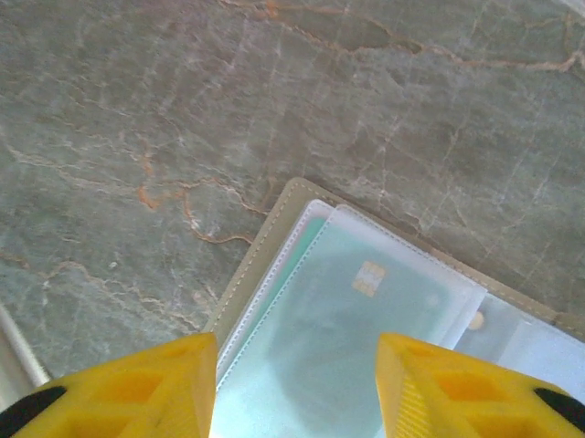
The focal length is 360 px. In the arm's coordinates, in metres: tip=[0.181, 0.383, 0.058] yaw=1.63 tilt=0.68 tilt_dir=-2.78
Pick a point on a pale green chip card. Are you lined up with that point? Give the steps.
Pale green chip card: at (366, 301)
Going straight down, the gripper lands at: (319, 333)
Offset right in the image ≈ 0.017 m
Offset up in the image ≈ 0.011 m
Image right, in the arm's axes = (cos(yaw), sin(yaw)) = (cos(1.63), sin(1.63)) = (-0.059, 0.998)
Image up, in the arm's axes = (-sin(yaw), cos(yaw)) = (-0.998, -0.059)
Move = offset right * image right + offset up * image up = 0.017 * (-0.059, 0.998) + 0.011 * (-0.998, -0.059) = (-0.012, 0.016) m
Target = tip + move = (0.181, 0.383) + (-0.012, 0.016) = (0.169, 0.399) m
Length of the move = sqrt((-0.012)^2 + 0.016^2) = 0.02000 m
Lined up (within 0.02 m)? 0.02000 >= 0.02, so no
